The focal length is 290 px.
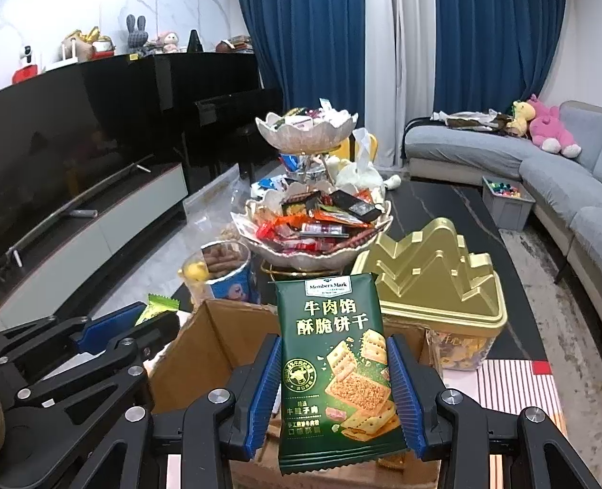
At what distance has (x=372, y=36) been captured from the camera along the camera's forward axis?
6.158ft

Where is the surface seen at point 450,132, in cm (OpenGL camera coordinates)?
(92.0, 72.9, -158.0)

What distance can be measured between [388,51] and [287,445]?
2.546 metres

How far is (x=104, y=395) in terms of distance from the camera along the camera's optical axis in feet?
0.269

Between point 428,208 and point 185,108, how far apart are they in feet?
4.625

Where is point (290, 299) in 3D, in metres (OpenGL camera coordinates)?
(-0.005, -0.024, -0.127)

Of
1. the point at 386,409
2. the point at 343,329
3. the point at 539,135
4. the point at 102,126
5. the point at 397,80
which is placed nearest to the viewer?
the point at 386,409

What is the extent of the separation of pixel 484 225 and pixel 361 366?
722 millimetres

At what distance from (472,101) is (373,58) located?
0.888m

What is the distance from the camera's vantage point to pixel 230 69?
6.746 feet

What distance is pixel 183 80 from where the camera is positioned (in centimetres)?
160.9

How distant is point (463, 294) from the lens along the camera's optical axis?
29.3 centimetres

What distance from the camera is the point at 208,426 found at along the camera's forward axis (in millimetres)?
62

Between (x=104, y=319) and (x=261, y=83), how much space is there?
9.569 ft

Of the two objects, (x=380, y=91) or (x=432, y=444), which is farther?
(x=380, y=91)

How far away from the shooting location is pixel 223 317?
11.66 inches

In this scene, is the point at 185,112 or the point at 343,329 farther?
the point at 185,112

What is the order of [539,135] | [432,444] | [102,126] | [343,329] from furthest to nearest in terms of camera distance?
[539,135]
[102,126]
[343,329]
[432,444]

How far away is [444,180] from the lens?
1.646 meters

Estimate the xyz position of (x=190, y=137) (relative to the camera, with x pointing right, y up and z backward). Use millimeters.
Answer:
(-673, 644, -1597)

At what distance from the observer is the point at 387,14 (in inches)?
68.43

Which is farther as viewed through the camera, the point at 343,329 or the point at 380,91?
the point at 380,91

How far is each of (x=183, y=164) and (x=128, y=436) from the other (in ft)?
5.858
